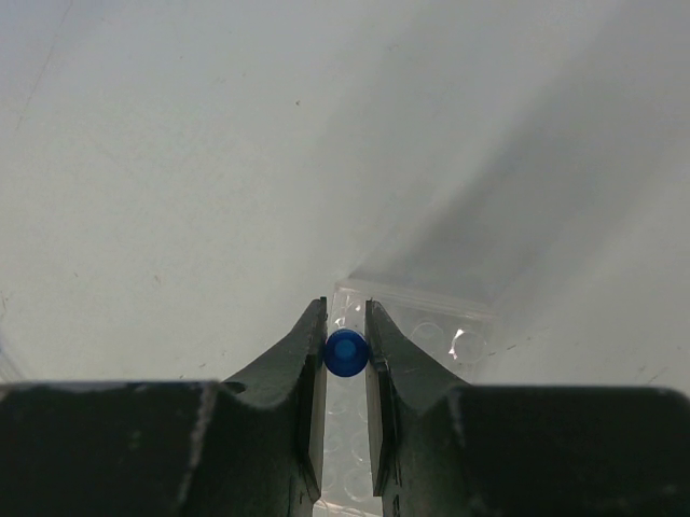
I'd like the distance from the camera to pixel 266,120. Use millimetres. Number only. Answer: 236
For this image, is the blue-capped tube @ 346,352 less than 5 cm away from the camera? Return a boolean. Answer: false
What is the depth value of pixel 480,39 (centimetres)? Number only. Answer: 21.8
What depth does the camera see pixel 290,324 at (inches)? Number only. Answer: 9.3
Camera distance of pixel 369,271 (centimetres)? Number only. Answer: 22.9
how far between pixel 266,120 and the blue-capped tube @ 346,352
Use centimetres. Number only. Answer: 17.0
